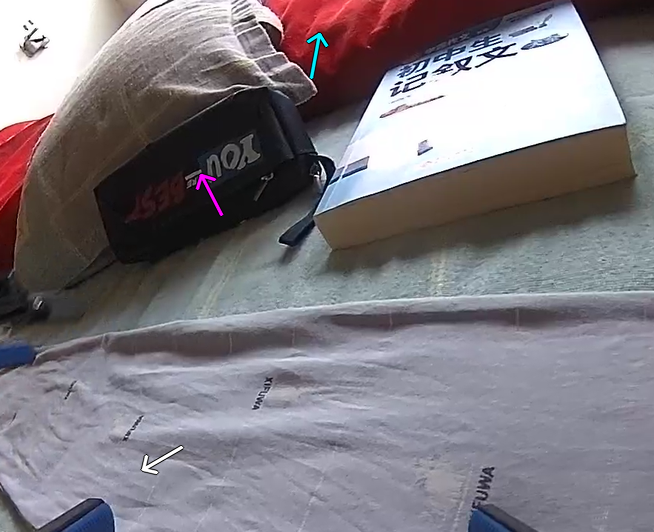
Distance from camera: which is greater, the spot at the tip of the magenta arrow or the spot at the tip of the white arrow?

The spot at the tip of the magenta arrow

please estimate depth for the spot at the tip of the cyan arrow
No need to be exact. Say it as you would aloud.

Fifty-six centimetres

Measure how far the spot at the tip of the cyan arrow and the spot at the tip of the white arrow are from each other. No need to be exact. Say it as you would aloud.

Forty-eight centimetres

